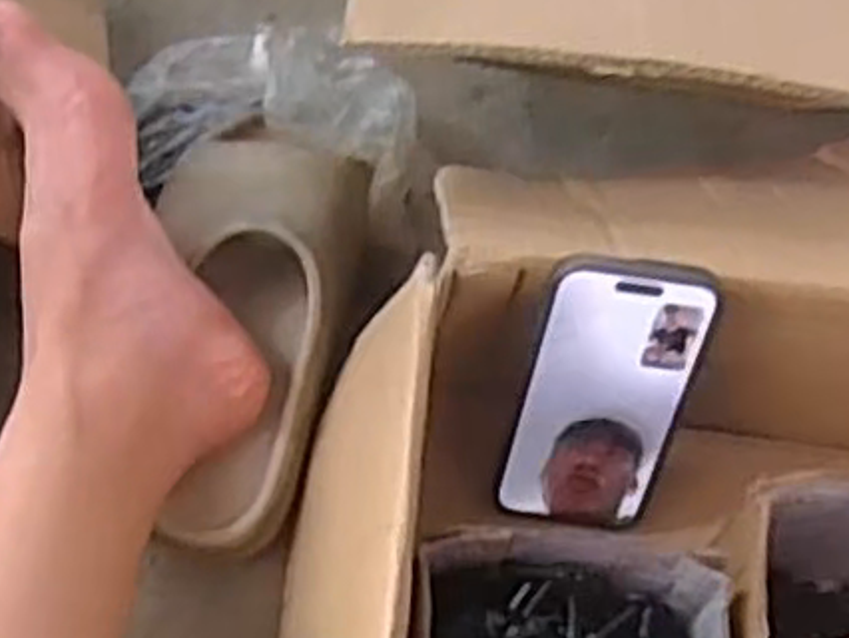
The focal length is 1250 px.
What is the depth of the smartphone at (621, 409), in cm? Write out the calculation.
Edges: (645, 262), (574, 523)
Actual size parallel to the image plane ≈ 12.2 cm
Size in pixels = sqrt((645 - 574)^2 + (523 - 262)^2) = 270 px
Distance = focal length * actual size / size in pixels = 1250 * 12.2 / 270 = 56.5 cm
